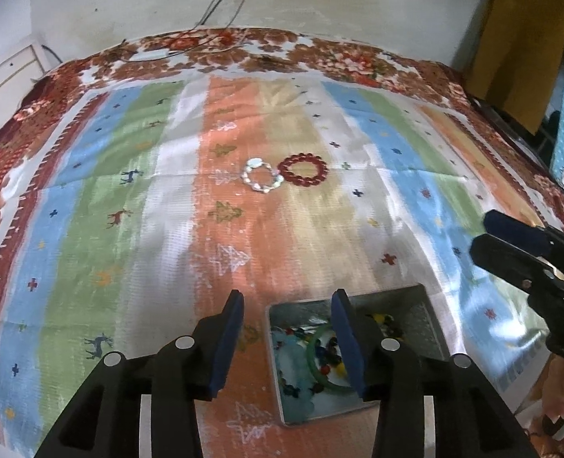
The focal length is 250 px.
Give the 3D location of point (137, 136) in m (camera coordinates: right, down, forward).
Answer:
(-0.264, -0.169, 0.381)

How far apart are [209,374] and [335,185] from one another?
330mm

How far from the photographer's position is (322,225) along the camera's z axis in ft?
1.02

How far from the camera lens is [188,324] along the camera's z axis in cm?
21.0

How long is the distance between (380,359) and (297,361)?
157mm

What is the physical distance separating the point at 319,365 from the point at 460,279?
9.47 inches

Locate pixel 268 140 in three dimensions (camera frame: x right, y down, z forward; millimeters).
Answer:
(-23, -150, 408)

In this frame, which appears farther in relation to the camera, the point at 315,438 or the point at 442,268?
the point at 442,268

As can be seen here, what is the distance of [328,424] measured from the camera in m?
0.17

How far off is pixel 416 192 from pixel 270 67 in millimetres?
579

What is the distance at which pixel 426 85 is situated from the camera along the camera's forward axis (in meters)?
0.82

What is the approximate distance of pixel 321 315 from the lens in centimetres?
20.5

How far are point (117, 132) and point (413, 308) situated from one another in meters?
0.54

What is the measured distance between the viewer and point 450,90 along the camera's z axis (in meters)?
0.82

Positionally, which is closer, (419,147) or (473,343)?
(473,343)

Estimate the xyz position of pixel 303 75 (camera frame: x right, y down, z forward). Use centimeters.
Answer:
(6.2, -46.1, 64.9)

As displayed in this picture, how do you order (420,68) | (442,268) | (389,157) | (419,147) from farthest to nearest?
1. (420,68)
2. (419,147)
3. (389,157)
4. (442,268)

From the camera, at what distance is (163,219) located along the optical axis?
281 mm

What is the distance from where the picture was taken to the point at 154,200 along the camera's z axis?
297 mm

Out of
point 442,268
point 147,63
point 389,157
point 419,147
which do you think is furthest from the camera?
point 147,63

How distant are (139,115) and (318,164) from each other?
385 mm

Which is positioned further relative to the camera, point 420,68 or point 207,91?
point 420,68

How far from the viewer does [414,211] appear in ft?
1.16
